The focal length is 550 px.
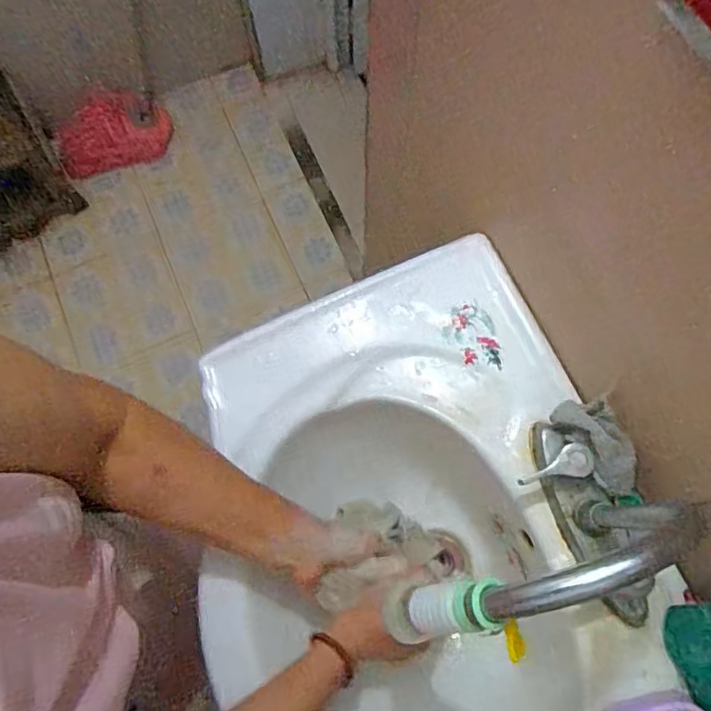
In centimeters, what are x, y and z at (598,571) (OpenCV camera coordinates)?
(12.4, 11.0, 28.2)

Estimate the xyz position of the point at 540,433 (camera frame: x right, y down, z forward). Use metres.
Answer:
(0.174, 0.073, 0.519)

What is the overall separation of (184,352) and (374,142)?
73.7 cm

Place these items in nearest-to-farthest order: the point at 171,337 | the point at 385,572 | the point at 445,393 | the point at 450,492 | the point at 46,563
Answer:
the point at 46,563 → the point at 385,572 → the point at 445,393 → the point at 450,492 → the point at 171,337

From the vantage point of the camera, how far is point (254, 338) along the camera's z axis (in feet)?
1.85

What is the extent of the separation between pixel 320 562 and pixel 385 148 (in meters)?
1.25

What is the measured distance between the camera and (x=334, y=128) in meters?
1.43

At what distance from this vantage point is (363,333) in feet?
1.87

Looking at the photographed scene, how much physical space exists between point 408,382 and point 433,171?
1099 mm

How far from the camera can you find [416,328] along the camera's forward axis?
567 millimetres

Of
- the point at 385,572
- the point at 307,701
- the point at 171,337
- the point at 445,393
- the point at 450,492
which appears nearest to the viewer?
the point at 307,701

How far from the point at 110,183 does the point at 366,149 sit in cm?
68.5

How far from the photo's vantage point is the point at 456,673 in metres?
0.58

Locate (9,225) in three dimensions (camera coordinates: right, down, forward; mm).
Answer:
(-858, -323, 1369)

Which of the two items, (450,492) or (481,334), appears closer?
(481,334)

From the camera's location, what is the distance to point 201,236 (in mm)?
1503

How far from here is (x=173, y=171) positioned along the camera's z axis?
4.813ft

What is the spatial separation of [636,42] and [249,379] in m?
1.10

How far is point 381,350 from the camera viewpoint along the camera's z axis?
1.852ft

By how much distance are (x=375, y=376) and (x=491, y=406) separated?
11.8 centimetres

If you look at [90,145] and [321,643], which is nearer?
[321,643]

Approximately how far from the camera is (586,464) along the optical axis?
1.536 feet

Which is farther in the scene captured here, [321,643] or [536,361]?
[536,361]
